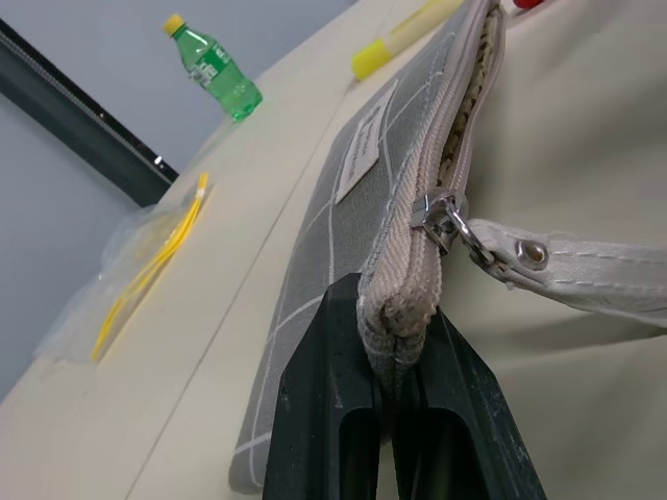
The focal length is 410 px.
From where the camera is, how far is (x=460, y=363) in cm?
6.5

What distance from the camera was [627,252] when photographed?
0.302 ft

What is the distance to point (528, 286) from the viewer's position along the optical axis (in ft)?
0.302

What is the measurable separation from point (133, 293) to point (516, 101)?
1.115 feet

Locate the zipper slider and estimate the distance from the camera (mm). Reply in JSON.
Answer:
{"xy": [438, 214], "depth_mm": 75}

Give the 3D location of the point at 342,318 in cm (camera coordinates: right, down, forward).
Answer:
(0.2, 1.1, 7.1)

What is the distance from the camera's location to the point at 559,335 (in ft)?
0.323

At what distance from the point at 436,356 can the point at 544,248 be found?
4.9 centimetres

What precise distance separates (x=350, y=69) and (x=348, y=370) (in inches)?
16.49

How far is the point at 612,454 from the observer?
0.080 meters

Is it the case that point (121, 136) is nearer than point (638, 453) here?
No

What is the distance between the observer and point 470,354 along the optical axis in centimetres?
6.7

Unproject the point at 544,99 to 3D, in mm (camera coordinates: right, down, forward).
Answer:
(88, -64, 170)

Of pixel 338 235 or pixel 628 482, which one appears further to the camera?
pixel 338 235

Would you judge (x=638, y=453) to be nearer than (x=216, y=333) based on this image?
Yes

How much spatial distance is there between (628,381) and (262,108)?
0.578 metres

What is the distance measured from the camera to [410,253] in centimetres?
6.8

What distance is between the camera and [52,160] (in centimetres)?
82.1
